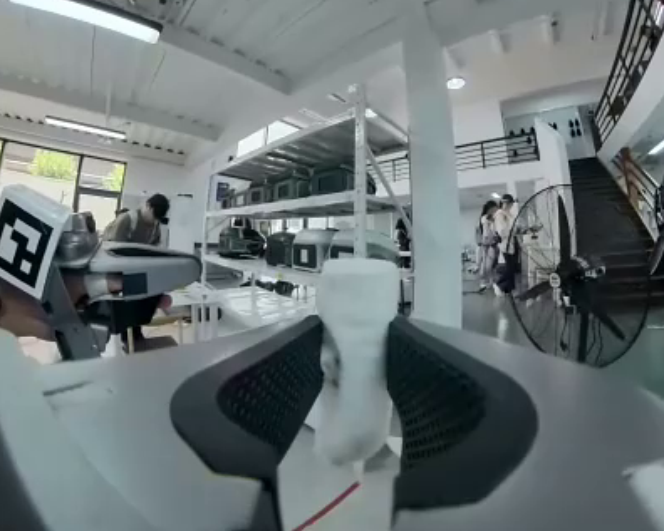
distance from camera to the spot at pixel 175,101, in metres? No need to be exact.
About 2.52 metres from the camera.
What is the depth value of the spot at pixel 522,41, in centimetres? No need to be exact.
I'd estimate 312 centimetres.
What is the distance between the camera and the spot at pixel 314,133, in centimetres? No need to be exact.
I'd say 126 centimetres.
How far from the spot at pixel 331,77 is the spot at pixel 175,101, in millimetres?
Straight line: 2199 millimetres.
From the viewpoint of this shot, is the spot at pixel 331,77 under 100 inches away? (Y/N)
Y.
